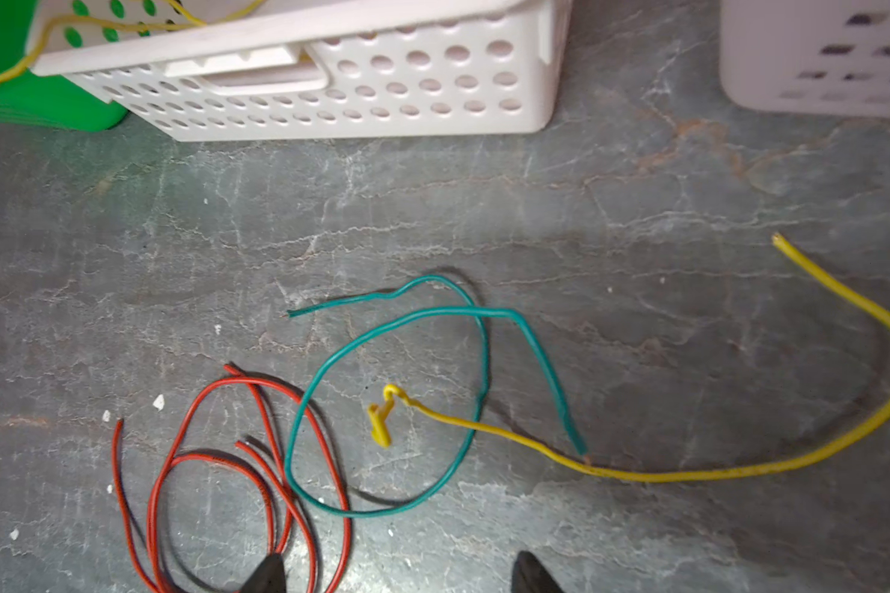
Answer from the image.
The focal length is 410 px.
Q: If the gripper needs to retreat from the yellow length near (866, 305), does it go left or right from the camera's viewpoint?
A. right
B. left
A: B
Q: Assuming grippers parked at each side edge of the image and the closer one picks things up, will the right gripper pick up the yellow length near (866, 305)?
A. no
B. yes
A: B
